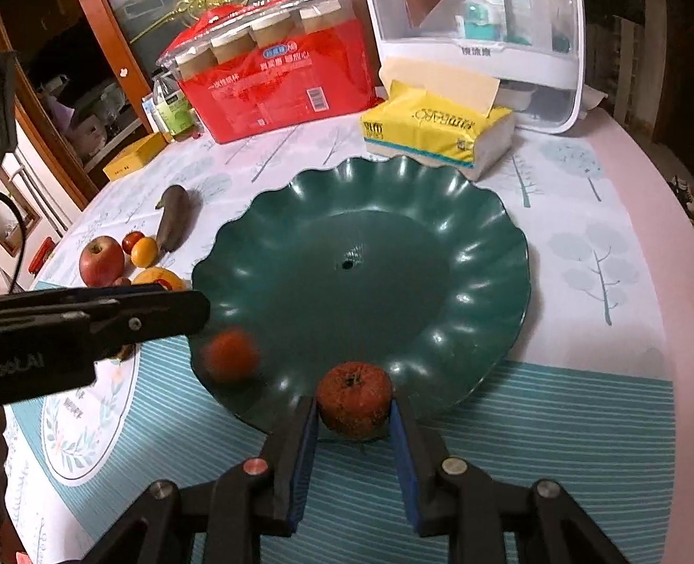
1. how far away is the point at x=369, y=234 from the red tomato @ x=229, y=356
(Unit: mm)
The straight-line distance between the red tomato @ x=229, y=356 and the point at x=369, y=234 is 135 millimeters.
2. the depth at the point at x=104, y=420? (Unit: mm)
The point at x=104, y=420 sits 198 millimeters from the camera.
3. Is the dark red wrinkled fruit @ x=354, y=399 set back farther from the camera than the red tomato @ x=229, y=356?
No
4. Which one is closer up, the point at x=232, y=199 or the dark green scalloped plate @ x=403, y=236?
Between the point at x=232, y=199 and the dark green scalloped plate @ x=403, y=236, the one more in the foreground is the dark green scalloped plate @ x=403, y=236.
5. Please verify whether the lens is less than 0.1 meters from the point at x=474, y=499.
Yes
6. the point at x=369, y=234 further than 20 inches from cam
No
